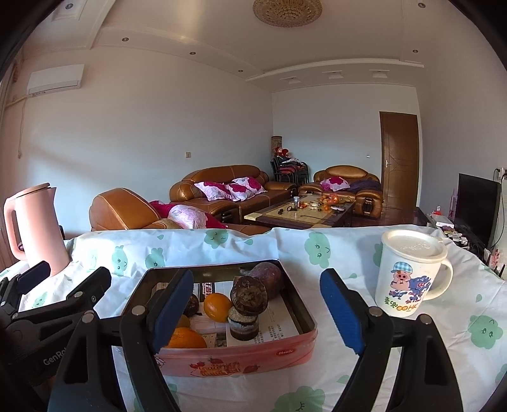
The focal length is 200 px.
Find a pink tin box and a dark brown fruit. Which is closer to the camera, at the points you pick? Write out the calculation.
Pink tin box: pixel (265, 357), depth ≈ 13.8 cm
Dark brown fruit: pixel (249, 295), depth ≈ 18.4 cm
Compare the depths: 13.8 < 18.4
Closer: pink tin box
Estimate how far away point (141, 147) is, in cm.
212.5
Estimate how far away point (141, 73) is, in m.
1.780
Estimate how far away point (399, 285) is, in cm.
17.3
